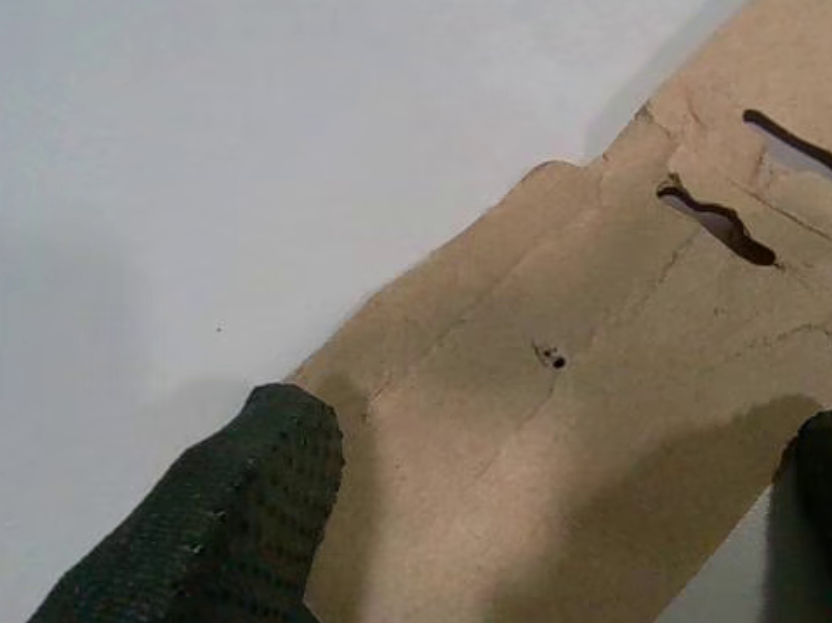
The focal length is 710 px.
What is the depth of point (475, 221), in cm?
11.5
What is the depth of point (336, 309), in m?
0.119
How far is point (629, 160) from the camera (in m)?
0.116
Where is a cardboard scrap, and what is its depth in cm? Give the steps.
Position in the image: (579, 391)
Opposite edges: (514, 191), (791, 433)
Apparent size = sqrt((791 - 514)**2 + (433 - 191)**2) = 368 px
True size ~ 5.7 cm
Depth = focal length * true size / apparent size = 710 * 5.7 / 368 = 11.0 cm
